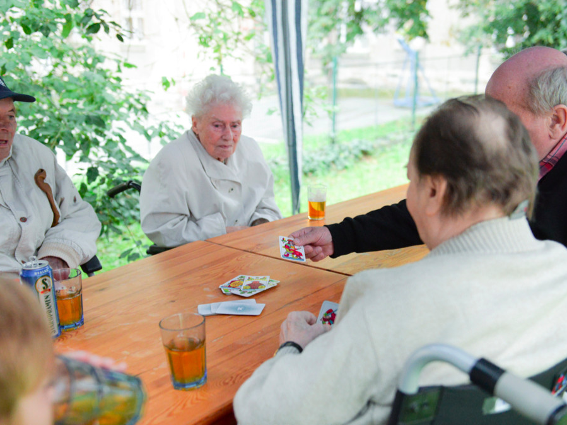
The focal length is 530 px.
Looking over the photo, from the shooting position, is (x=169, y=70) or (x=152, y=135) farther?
(x=169, y=70)

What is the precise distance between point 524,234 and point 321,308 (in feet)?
2.50

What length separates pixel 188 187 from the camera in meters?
2.96

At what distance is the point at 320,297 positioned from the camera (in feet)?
6.09

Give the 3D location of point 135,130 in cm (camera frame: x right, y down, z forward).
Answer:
(-105, -58, 377)

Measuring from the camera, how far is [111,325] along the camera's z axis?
165cm

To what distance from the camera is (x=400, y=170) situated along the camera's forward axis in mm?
8790

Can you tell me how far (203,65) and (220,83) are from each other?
2871mm

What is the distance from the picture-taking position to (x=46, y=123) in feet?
11.7

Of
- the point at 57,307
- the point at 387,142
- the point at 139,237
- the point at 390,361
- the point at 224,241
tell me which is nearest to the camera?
the point at 390,361

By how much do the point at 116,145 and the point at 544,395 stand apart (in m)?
3.55

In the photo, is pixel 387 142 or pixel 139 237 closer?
pixel 139 237

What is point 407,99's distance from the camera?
13219mm

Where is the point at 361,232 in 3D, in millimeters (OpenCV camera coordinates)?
(326, 83, 2244)

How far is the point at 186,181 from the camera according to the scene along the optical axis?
2956 mm

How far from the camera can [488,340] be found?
96 cm

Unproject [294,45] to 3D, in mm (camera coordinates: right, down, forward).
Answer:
(77, -1208, 3859)

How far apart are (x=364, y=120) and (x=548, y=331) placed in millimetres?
11300

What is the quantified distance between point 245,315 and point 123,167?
7.80 ft

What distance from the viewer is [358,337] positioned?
955mm

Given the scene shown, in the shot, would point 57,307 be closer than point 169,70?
Yes

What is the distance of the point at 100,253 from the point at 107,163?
170 centimetres

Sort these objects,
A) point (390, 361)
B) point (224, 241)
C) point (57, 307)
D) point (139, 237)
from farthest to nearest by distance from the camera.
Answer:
point (139, 237) → point (224, 241) → point (57, 307) → point (390, 361)
